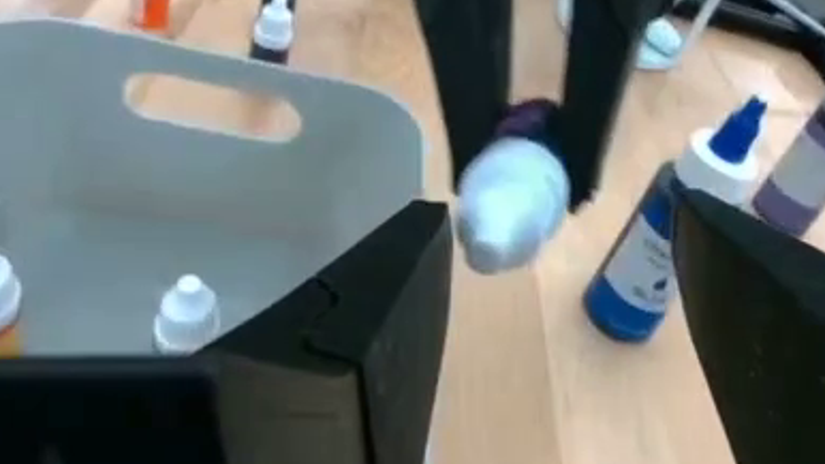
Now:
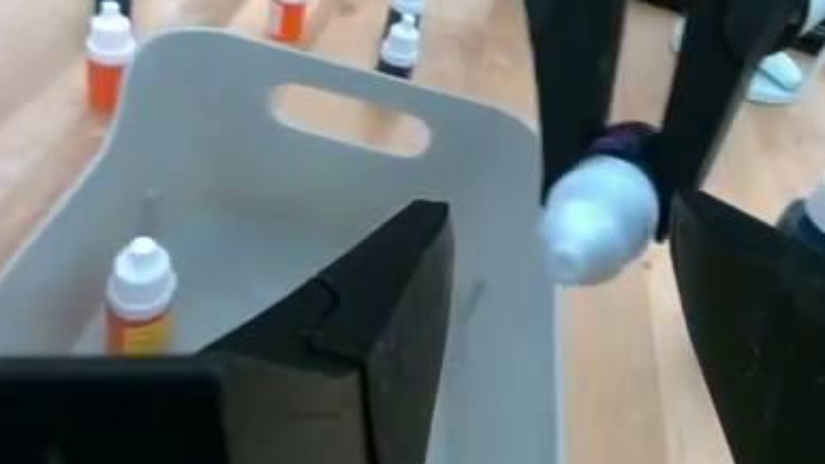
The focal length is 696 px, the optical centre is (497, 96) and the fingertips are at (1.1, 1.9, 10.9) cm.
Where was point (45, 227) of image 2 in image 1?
out of view
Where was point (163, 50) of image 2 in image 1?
out of view
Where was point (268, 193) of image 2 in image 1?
[128, 191]
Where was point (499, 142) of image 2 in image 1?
[379, 124]
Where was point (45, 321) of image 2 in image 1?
out of view
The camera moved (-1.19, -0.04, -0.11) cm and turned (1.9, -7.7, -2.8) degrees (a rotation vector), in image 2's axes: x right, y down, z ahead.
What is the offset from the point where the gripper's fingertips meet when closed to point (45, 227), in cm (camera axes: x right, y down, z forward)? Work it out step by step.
Same point in image 1: out of view, so can't triangulate
Depth: about 18.2 cm
Right of the camera = (x - centre x) * depth / focal length = (45 - 497) * 18.2 / 696 = -11.8 cm
Down from the camera = (y - centre y) * depth / focal length = (227 - 96) * 18.2 / 696 = 3.4 cm
Offset = (right, down, depth) - fingertips = (-11.8, 3.4, 18.2) - (1.1, 1.9, 10.9) = (-12.9, 1.5, 7.3) cm
Would the fingertips close on that exact spot? no
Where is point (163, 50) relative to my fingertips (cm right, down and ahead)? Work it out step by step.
Same point in image 1: out of view, so can't triangulate
Depth: about 21.9 cm
Right of the camera = (x - centre x) * depth / focal length = (163 - 497) * 21.9 / 696 = -10.5 cm
Down from the camera = (y - centre y) * depth / focal length = (50 - 96) * 21.9 / 696 = -1.4 cm
Offset = (right, down, depth) - fingertips = (-10.5, -1.4, 21.9) - (1.1, 1.9, 10.9) = (-11.6, -3.3, 11.0) cm
Would the fingertips close on that exact spot? no
